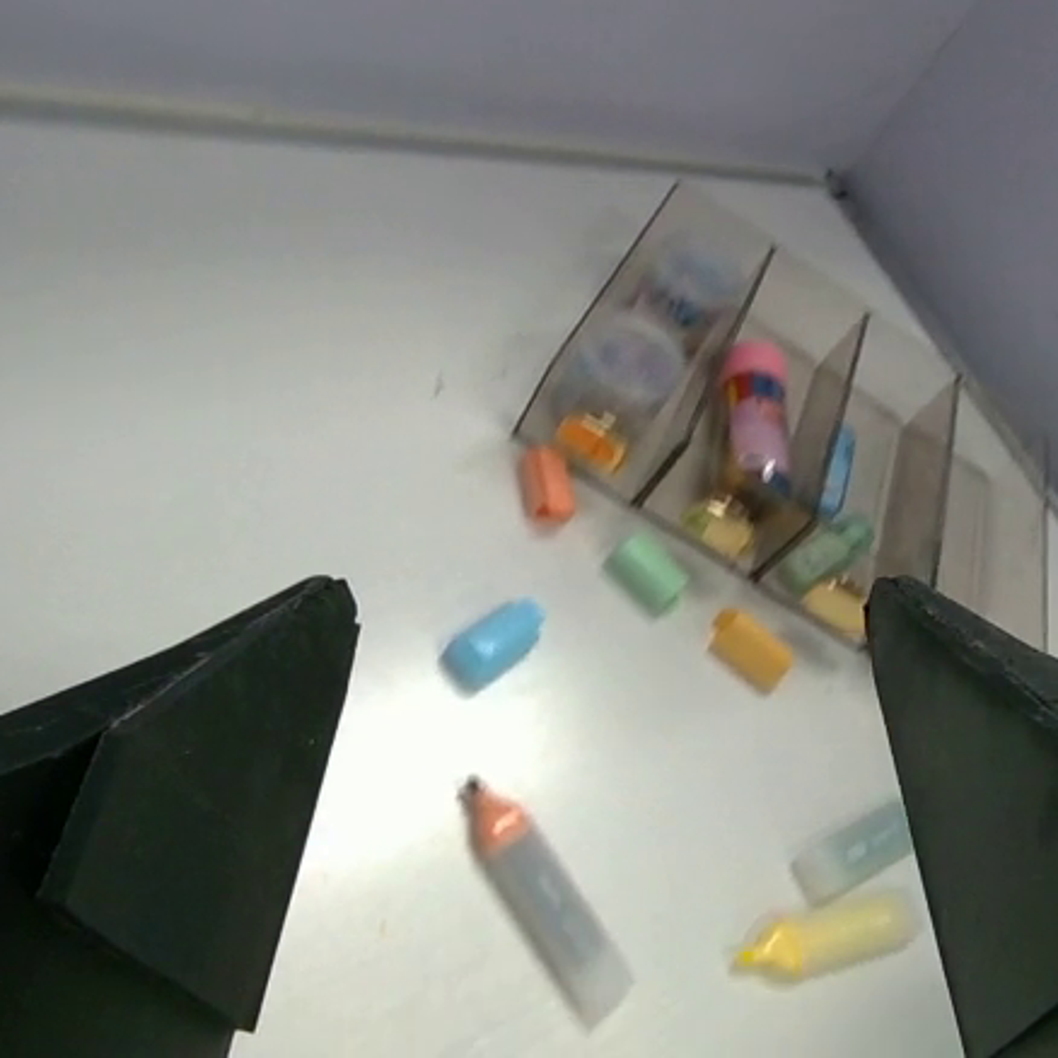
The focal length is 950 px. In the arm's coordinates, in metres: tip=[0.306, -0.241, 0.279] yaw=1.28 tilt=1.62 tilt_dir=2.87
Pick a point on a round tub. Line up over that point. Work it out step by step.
Round tub: pixel (626, 353)
Going straight down, the gripper lands at: (294, 995)
Offset right in the image ~ 0.088 m
Offset up in the image ~ 0.304 m
Image right, in the arm's axes = (cos(yaw), sin(yaw)) = (cos(1.28), sin(1.28)) = (0.287, 0.958)
Image up, in the arm's axes = (-sin(yaw), cos(yaw)) = (-0.958, 0.287)
Move = offset right * image right + offset up * image up = 0.088 * (0.287, 0.958) + 0.304 * (-0.958, 0.287) = (-0.266, 0.172) m
Goal = tip + move = (0.306, -0.241) + (-0.266, 0.172) = (0.040, -0.069) m
Distance to move = sqrt((-0.266)**2 + 0.172**2) = 0.317 m
Lined up before the move (within 0.02 m)? 0.317 >= 0.02, so no
